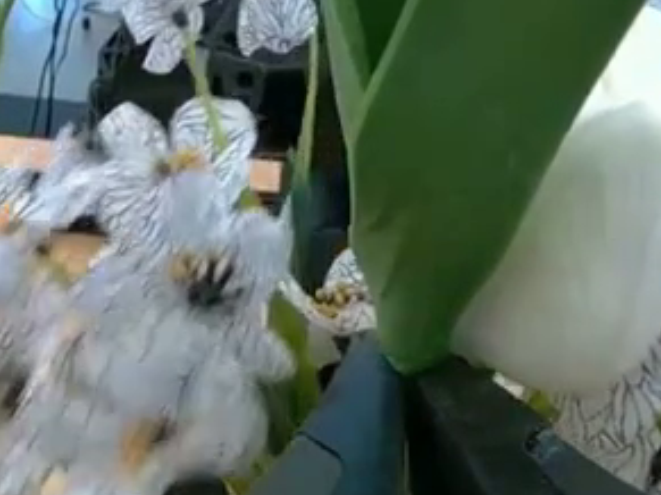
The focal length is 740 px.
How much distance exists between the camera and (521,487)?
6.4 centimetres

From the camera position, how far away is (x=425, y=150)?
3.29 inches

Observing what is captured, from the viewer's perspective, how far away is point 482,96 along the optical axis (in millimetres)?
79

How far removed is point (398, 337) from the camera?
9.9 centimetres

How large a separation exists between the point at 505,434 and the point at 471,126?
0.109 feet

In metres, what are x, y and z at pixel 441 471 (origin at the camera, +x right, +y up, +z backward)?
(0.012, -0.024, -0.080)

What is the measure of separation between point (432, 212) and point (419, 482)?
0.107 feet

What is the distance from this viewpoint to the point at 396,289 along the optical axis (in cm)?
9.4

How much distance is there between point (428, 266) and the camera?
9.1 cm

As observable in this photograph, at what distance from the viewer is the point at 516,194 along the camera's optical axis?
0.085m

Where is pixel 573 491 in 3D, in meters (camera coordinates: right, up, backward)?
(0.021, -0.021, -0.063)

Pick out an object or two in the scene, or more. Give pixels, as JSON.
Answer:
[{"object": "cream bud", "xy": [596, 214]}]

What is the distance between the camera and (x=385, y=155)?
8.6 centimetres
